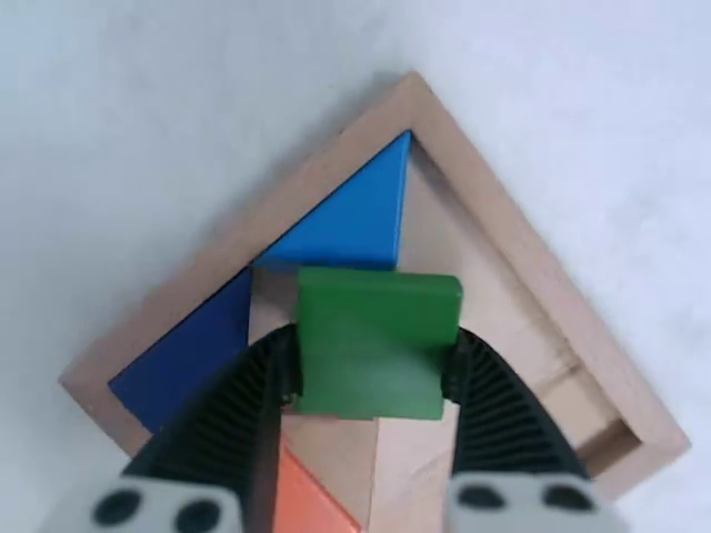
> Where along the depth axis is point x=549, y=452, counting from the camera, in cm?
8.5 centimeters
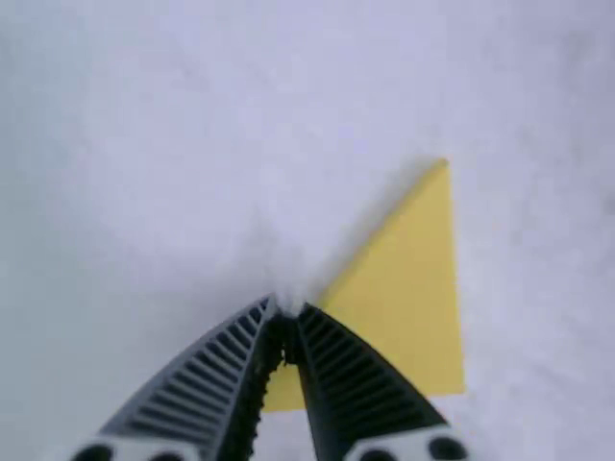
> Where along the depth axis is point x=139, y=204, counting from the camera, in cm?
12.5 centimeters
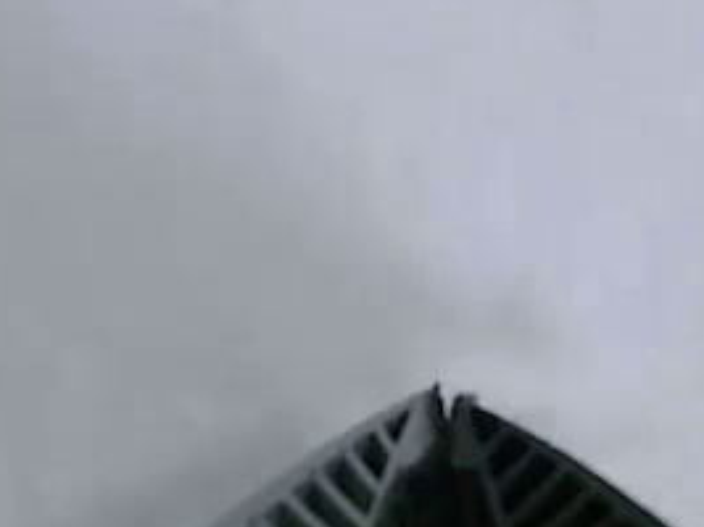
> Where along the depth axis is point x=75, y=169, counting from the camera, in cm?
14.1 centimeters
